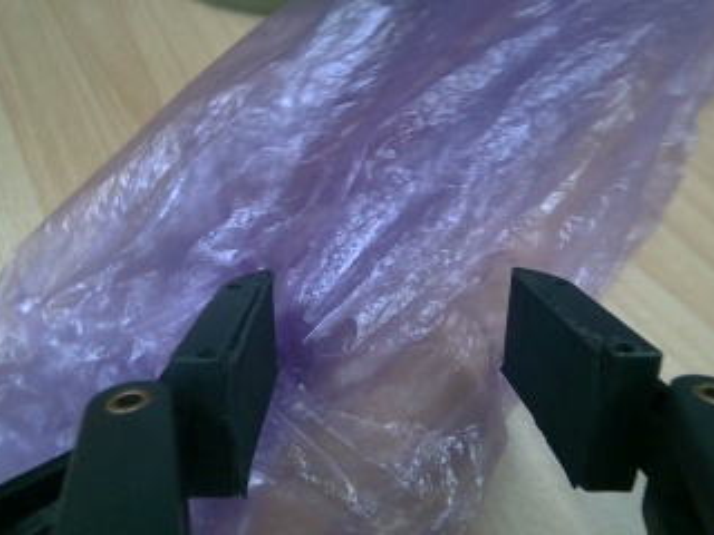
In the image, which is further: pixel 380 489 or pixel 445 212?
pixel 445 212

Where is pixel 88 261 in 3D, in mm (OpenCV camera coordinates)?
(-68, -1, 122)

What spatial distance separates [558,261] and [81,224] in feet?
0.416

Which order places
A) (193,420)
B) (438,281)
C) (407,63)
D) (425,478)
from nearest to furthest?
(193,420) < (425,478) < (438,281) < (407,63)

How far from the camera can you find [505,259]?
0.117 m

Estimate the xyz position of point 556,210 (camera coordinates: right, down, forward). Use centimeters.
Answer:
(5.7, -1.6, 13.9)

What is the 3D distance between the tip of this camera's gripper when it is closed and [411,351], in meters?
0.015

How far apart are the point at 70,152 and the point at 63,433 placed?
3.58 inches

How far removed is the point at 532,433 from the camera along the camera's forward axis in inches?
4.27

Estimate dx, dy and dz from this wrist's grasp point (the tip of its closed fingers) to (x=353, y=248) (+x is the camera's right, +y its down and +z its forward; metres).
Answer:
(-0.008, -0.011, 0.003)

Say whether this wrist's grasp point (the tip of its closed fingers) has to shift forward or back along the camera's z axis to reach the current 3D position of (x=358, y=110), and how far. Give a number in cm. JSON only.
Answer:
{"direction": "forward", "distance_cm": 3.7}

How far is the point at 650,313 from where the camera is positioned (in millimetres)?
127

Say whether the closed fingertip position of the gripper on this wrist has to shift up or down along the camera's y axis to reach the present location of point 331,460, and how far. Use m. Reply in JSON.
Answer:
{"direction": "down", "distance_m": 0.028}

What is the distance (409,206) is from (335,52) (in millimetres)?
72

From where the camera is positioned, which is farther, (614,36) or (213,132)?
(614,36)

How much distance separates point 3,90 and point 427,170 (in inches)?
5.54

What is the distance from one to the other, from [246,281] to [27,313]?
6.6 centimetres

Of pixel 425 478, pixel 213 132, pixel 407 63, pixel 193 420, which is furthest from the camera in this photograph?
pixel 407 63

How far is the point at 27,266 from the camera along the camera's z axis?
0.123m

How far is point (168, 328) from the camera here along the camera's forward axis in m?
0.099

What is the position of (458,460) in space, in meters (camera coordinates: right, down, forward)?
(0.021, 0.039, 0.099)

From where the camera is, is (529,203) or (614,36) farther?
(614,36)

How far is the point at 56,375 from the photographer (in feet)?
0.305

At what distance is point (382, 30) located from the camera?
0.168 metres

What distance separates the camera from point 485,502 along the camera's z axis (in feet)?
0.328

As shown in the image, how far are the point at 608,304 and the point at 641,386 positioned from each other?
6.9 centimetres

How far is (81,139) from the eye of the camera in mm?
146
